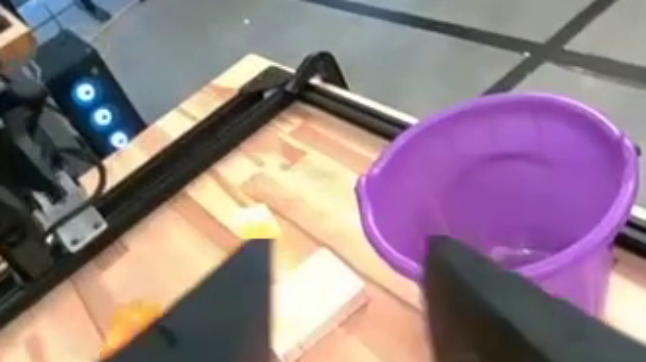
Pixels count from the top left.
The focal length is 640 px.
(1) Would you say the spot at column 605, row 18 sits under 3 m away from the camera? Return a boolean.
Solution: True
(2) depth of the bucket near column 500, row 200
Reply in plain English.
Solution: 0.499 m or so.
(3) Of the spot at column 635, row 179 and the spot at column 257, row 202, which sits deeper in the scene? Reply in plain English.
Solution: It would be the spot at column 257, row 202.
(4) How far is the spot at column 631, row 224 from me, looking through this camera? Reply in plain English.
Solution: Looks like 0.494 m.
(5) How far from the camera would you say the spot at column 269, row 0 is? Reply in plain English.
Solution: Depth: 3.394 m.
